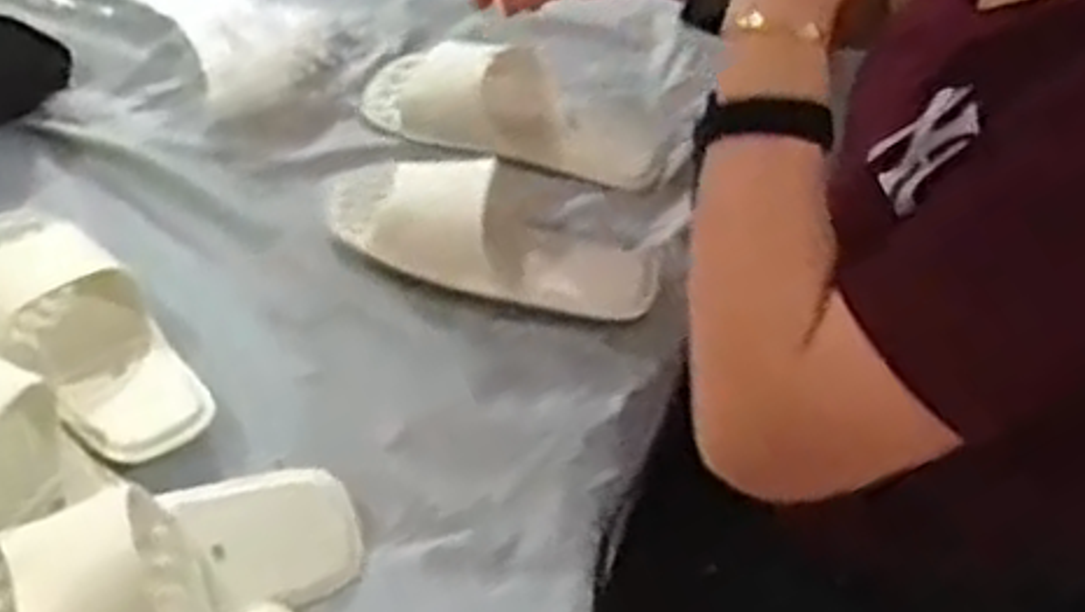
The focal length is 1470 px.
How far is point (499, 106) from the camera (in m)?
1.05
